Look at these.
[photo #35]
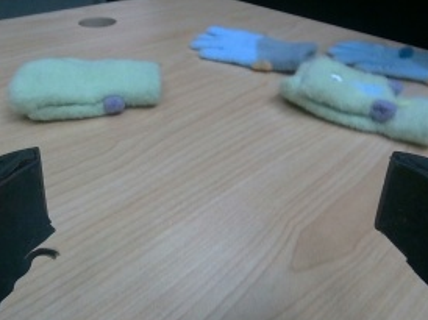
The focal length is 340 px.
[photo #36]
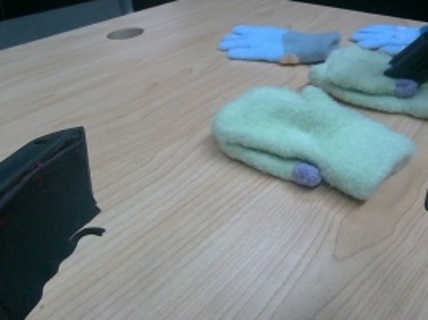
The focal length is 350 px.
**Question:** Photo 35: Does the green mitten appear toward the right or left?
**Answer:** left

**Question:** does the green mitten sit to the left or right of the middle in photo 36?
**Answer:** right

